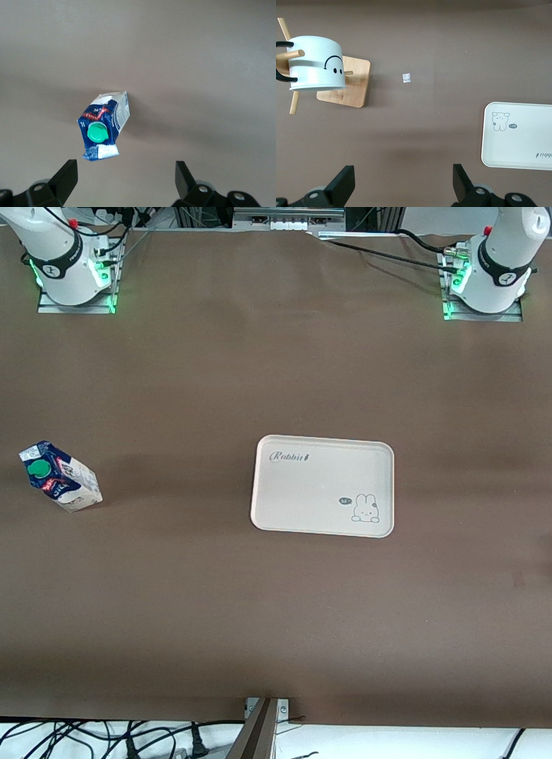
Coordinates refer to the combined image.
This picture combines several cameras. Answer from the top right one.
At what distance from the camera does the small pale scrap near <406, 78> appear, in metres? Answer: 0.558 m
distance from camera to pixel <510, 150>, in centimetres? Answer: 56.0 cm
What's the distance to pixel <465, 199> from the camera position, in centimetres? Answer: 9.7 cm
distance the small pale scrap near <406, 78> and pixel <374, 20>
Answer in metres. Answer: 0.222 m
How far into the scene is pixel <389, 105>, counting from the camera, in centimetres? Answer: 56.3 cm
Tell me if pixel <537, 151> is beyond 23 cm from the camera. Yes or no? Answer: yes
